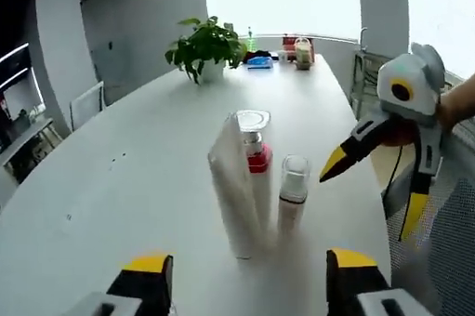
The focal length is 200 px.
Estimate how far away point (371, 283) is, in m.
0.062
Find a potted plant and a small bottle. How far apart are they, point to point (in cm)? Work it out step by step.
Potted plant: pixel (202, 53), depth ≈ 75.1 cm
Small bottle: pixel (296, 166), depth ≈ 18.6 cm
Difference across the image ≈ 53.5 cm
Depth difference = 75.1 - 18.6 = 56.5 cm
Total distance = √(difference across the image² + depth difference²) = √(53.5² + 56.5²) = 77.8 cm
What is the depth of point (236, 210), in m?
0.142
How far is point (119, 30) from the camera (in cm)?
210.9
